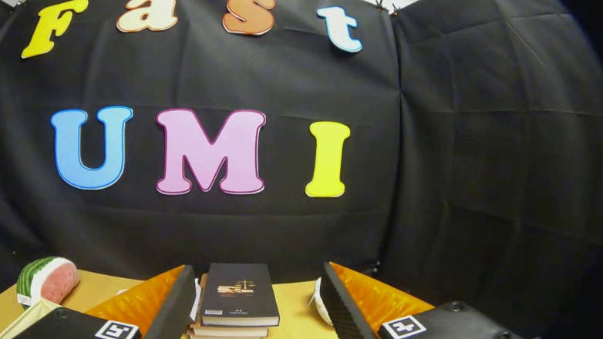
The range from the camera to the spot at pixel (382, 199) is 110.6 centimetres.
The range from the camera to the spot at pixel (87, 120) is 64.0 centimetres.
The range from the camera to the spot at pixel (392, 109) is 111.4 centimetres.
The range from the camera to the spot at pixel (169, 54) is 73.8 centimetres.
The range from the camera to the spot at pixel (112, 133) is 68.4 centimetres.
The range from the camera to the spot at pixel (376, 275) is 115.5 centimetres.
